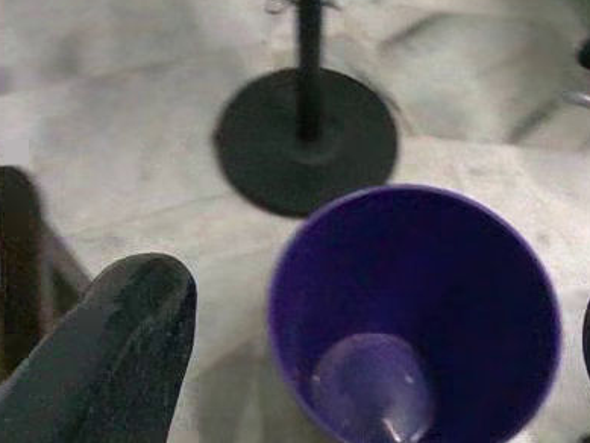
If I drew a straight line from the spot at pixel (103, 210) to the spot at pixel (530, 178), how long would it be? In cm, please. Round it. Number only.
66

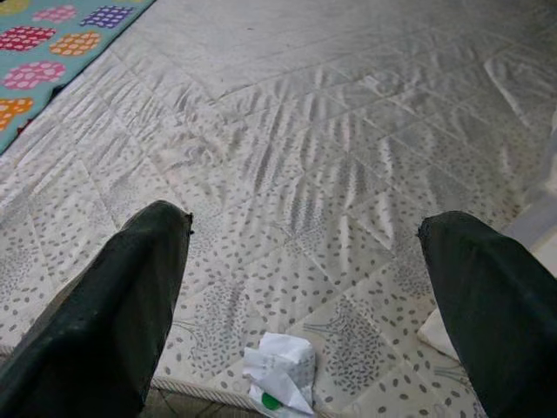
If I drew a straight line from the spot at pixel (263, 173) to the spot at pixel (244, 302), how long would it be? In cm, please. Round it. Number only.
23

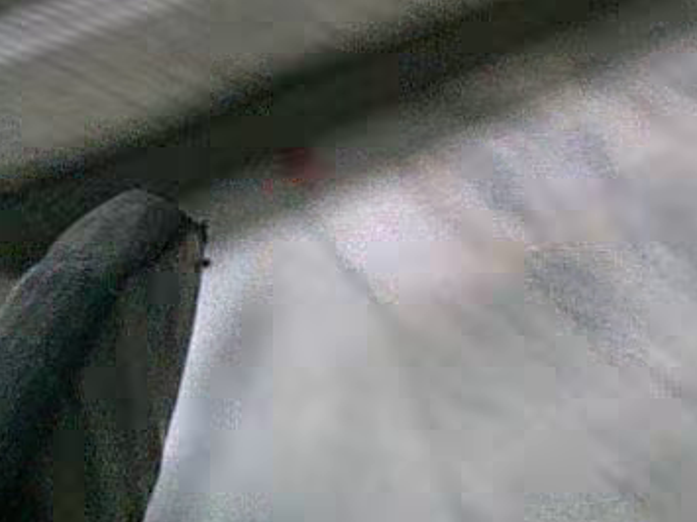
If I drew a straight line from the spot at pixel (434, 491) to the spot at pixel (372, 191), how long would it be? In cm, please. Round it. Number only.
28

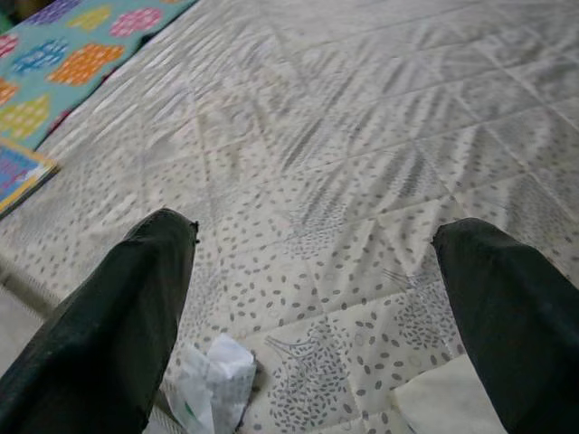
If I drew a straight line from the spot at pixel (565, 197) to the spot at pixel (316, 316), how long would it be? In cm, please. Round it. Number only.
32

